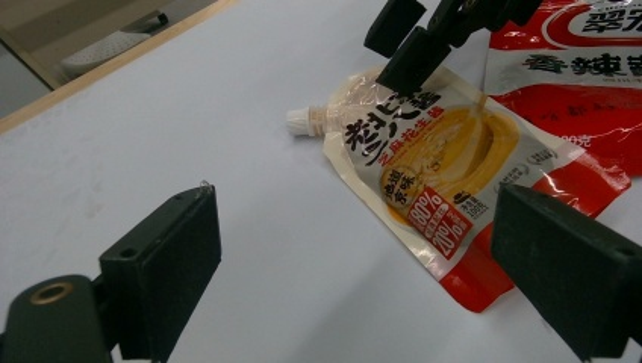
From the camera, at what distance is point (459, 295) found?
14.7cm

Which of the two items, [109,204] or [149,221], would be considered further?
[109,204]

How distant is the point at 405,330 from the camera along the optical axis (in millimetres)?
145

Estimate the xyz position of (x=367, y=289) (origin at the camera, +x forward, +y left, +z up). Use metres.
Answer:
(0.159, -0.022, -0.052)

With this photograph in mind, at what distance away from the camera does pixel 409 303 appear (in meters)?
0.15

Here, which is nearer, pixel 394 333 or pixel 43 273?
pixel 394 333

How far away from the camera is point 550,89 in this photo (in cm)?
19.0

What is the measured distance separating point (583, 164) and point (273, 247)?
0.15 m

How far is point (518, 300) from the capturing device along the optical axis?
0.469ft

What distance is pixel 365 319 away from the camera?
0.15 metres

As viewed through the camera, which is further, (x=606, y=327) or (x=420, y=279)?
(x=420, y=279)

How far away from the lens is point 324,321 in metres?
0.15

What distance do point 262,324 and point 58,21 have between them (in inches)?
54.49

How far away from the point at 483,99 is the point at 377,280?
0.373 ft

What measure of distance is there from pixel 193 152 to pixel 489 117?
0.20 m

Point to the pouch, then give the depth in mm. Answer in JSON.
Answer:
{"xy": [430, 152], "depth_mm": 173}

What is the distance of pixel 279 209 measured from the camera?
198 millimetres

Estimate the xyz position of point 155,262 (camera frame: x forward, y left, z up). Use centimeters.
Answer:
(6.5, 3.3, -1.6)
